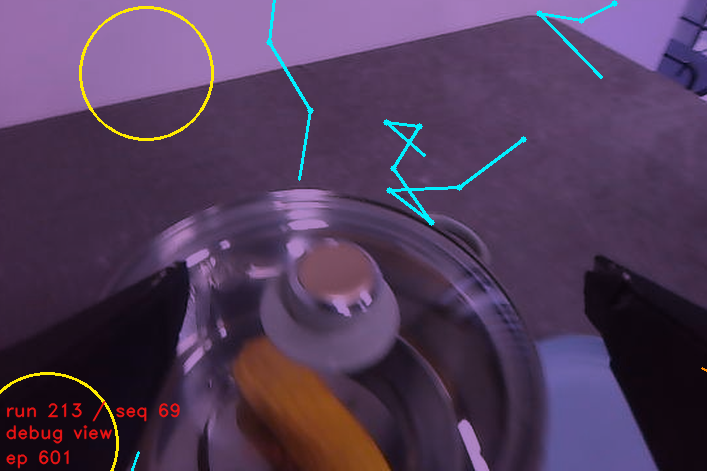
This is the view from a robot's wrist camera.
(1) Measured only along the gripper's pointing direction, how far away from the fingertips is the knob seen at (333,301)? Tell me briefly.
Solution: Something like 128 mm.
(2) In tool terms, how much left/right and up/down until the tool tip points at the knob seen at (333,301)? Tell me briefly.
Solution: Move the gripper 27 mm left and 93 mm down.
